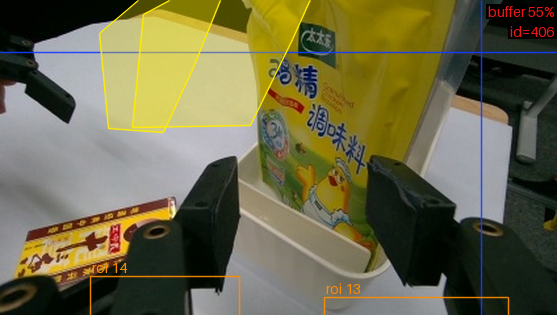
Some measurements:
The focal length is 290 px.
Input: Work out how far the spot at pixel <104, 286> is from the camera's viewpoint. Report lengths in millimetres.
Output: 61
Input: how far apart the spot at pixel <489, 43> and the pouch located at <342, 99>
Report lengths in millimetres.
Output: 1734
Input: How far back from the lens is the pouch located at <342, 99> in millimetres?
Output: 156
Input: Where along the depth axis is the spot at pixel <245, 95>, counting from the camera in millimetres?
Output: 427
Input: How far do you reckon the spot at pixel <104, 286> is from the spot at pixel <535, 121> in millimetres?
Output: 1909
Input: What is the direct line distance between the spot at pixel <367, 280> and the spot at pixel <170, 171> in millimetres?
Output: 243
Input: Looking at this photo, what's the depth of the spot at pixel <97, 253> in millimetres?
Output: 225
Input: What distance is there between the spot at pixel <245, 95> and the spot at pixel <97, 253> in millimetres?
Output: 280
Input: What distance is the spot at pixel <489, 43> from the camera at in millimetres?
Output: 1436
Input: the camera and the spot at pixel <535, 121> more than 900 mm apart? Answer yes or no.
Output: yes
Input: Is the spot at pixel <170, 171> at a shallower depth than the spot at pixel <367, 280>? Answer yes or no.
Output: no
